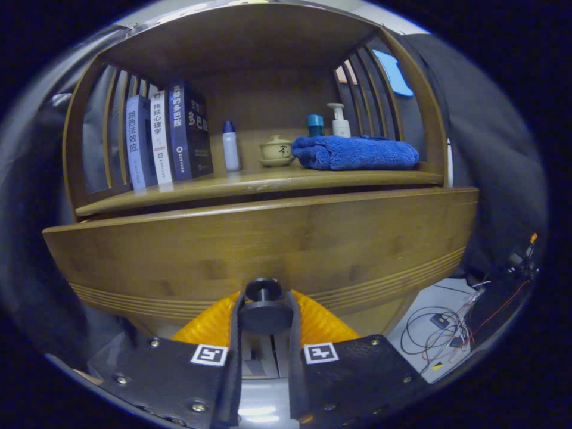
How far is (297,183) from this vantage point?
18.4cm

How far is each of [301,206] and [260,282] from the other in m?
0.069

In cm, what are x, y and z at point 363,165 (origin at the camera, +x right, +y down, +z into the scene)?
(10.2, -7.3, 23.4)

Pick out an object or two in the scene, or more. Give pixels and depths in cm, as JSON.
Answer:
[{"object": "lidded tea bowl", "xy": [276, 148], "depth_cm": 40.3}, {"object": "dark round knob", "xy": [264, 310], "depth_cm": 10.3}, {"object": "countertop", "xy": [263, 181], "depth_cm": 18.1}, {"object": "folded blue towel", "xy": [356, 153], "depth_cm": 22.5}, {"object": "small white bottle", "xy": [230, 146], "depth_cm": 40.1}, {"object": "blue-capped jar", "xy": [316, 125], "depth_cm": 41.6}]

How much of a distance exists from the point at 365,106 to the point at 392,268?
1.334 feet

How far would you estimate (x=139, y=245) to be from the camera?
11.9cm

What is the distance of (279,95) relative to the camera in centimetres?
45.4

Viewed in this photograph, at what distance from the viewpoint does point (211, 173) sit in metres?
0.460

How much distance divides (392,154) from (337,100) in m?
0.377

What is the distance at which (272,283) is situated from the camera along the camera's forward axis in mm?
135

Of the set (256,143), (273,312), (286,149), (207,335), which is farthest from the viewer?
(256,143)

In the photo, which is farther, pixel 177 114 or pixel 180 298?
pixel 177 114

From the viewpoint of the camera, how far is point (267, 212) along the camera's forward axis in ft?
0.412

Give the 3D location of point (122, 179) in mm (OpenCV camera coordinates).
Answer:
(-324, -86, 283)

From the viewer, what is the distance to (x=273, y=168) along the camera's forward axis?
14.63 inches

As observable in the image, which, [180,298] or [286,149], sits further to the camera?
[286,149]

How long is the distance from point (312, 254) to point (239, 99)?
52.6 centimetres

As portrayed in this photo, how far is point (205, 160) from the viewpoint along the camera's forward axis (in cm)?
42.9
